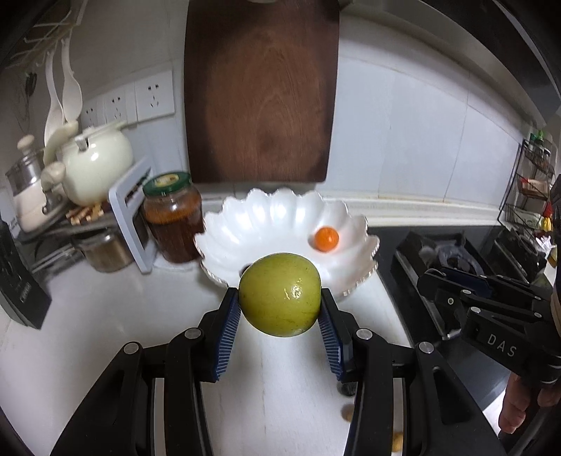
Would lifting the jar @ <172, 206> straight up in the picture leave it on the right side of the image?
no
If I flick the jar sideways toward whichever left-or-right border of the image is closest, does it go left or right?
left
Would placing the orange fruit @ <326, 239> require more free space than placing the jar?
no
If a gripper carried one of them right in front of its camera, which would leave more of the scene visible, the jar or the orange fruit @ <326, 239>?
the orange fruit
